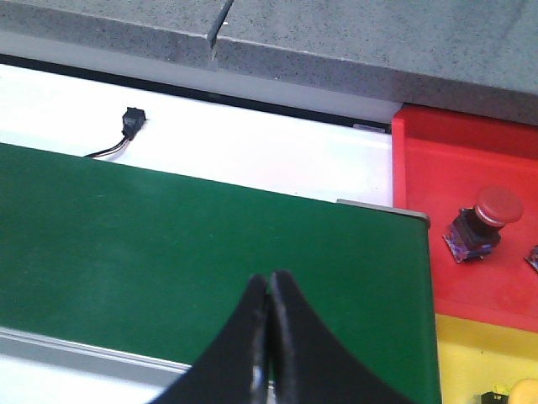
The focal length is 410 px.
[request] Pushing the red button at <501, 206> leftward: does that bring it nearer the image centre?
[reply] Yes
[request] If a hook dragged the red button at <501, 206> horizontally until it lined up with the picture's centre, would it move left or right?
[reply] Left
